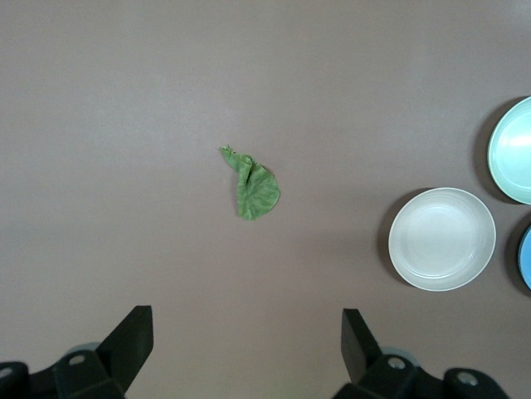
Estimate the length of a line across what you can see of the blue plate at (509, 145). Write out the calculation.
Actual size ≈ 15.3 cm
Edge pixels: (509, 110), (509, 196)
Size in the image = 196 - 110 = 86 px
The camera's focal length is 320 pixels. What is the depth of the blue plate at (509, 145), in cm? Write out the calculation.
Distance from the camera = focal length × actual size / size in the image = 320 × 15.3 / 86 = 56.9 cm
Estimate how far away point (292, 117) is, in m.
0.589
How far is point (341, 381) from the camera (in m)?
0.663
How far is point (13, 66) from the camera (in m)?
0.583
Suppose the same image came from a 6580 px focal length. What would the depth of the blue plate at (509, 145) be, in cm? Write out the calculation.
Distance from the camera = focal length × actual size / size in the image = 6580 × 15.3 / 86 = 1170.6 cm
